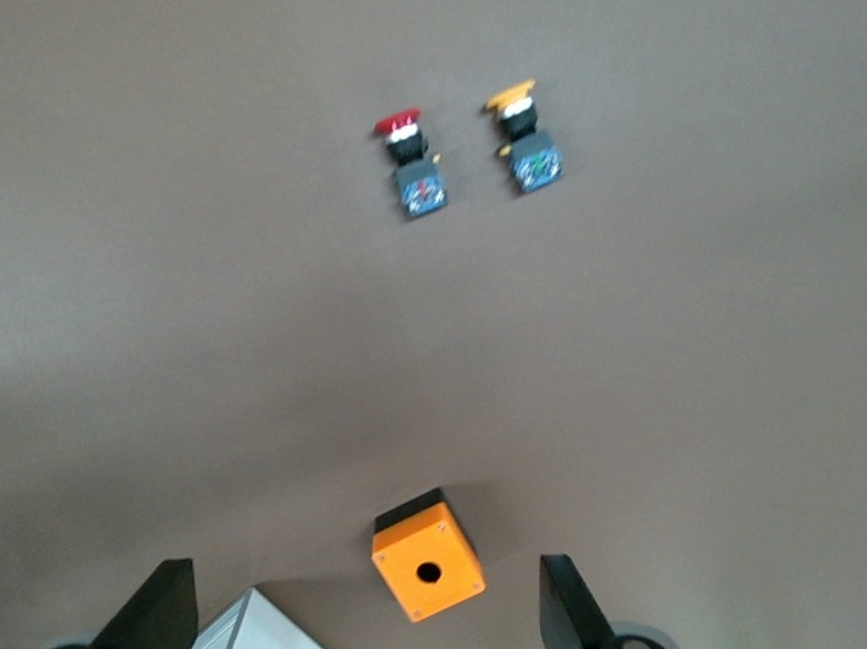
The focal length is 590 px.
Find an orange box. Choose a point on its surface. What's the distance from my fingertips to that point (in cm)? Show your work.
Where the fingertips would meet: pixel (367, 568), depth ≈ 16.4 cm
Orange box: pixel (424, 555), depth ≈ 49.9 cm
Forward = object depth − fingertip depth = 49.9 − 16.4 = 33.5 cm
Right of the fingertips ≈ 2.6 cm
Down from the fingertips ≈ 11.2 cm
Straight-line distance = √(forward² + right² + down²) = √(33.5² + 2.6² + 11.2²) = 35.4 cm
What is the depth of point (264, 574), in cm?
57.3
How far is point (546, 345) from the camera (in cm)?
51.8
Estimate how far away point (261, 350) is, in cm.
51.8
